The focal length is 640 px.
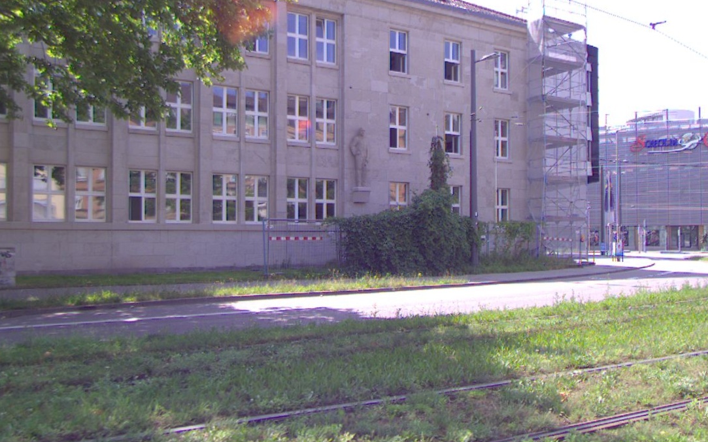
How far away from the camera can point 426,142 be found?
3147 cm

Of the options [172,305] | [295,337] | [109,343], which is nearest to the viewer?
[109,343]

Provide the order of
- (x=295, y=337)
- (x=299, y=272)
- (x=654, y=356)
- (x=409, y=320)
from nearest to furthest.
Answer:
(x=654, y=356) < (x=295, y=337) < (x=409, y=320) < (x=299, y=272)

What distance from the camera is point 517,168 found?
1357 inches

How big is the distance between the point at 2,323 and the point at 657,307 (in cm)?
1222

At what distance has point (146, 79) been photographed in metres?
16.2

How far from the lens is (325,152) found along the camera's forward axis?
28947 millimetres

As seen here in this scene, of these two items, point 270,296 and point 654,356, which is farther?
point 270,296

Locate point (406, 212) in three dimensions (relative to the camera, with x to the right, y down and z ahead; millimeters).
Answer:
(2031, -309, 24541)

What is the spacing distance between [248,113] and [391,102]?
7.13 m

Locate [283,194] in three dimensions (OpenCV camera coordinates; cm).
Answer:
(-302, -110, 2765)

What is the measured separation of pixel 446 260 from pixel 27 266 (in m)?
15.4

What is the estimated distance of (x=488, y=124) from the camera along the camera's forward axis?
110ft

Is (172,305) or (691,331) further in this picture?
(172,305)

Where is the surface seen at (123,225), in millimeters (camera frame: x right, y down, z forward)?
(-8638, 170, 24153)

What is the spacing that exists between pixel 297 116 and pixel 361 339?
69.1 ft

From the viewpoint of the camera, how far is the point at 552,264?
99.7 feet

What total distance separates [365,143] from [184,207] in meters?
9.52

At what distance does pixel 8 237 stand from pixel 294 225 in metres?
10.8

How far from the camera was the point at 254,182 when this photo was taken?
2742 centimetres

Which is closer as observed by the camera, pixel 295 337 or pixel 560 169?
pixel 295 337

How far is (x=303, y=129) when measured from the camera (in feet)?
111

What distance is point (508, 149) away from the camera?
34.3m
